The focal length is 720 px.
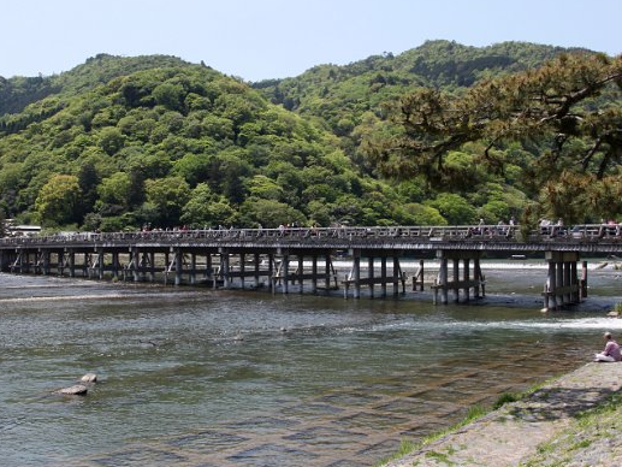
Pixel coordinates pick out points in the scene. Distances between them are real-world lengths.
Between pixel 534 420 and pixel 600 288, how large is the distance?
3691 cm

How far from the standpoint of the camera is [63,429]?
13.7 m

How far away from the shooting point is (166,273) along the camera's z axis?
183 ft

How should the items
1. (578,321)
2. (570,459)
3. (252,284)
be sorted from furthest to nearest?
(252,284)
(578,321)
(570,459)

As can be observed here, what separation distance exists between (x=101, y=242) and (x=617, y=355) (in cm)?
5259

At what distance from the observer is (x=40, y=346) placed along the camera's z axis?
24.0 m

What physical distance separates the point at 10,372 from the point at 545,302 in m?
22.4

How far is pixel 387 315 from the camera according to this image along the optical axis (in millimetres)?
31942

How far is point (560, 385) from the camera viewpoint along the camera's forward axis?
47.5 ft

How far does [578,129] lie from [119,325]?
21.9m

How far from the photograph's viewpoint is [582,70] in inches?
456

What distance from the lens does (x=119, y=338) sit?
2559 cm

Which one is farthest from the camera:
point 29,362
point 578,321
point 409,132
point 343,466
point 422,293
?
point 422,293

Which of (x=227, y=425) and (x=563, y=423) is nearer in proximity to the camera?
(x=563, y=423)

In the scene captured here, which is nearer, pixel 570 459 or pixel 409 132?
pixel 570 459

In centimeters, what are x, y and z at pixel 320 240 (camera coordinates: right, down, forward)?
(57, 39, 4306)

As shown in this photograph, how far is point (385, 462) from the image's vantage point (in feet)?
34.2

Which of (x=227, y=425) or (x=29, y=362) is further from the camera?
(x=29, y=362)

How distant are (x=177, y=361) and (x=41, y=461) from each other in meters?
9.09

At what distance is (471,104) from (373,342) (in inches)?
508

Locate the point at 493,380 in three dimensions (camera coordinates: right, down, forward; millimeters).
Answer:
(4317, 3475, 17194)

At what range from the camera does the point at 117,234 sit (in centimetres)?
6385

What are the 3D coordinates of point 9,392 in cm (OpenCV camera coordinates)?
(-700, 369, 1693)
